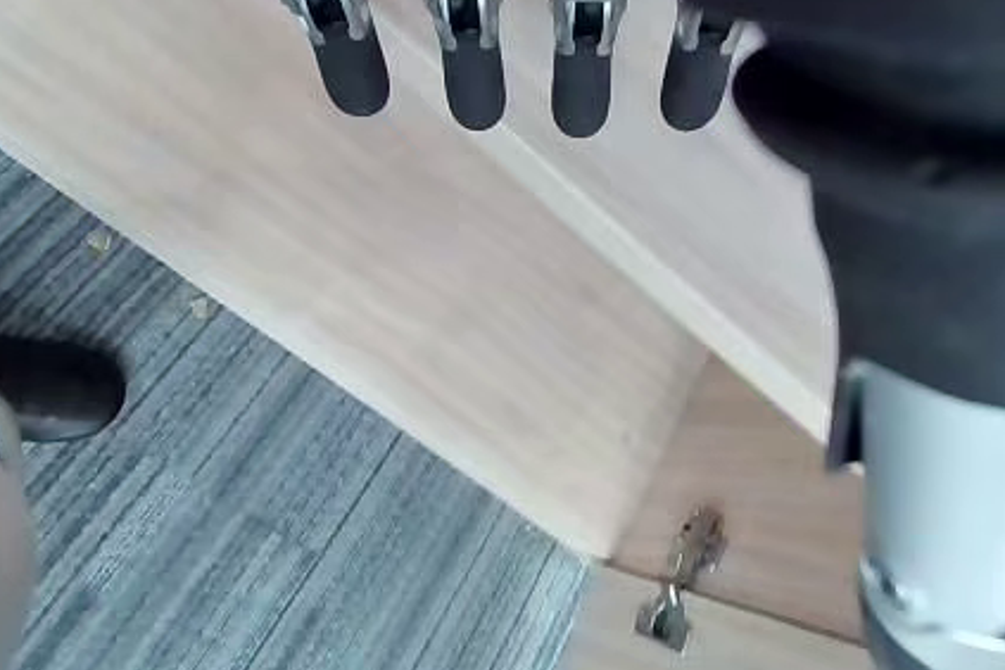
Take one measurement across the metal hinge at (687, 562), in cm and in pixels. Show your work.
Real size ≈ 10.5 cm
Edge pixels: (657, 641), (709, 508)
Size in the image = sqrt((709 - 657)^2 + (641 - 508)^2) = 143 px
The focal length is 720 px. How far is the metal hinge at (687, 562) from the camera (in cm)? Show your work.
Distance = focal length * real size / size in the image = 720 * 10.5 / 143 = 52.9 cm
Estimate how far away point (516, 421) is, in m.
0.629
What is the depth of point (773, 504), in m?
0.528
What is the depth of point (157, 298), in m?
0.570
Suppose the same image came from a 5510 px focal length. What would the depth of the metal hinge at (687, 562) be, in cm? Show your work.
Distance = focal length * real size / size in the image = 5510 * 10.5 / 143 = 404.6 cm
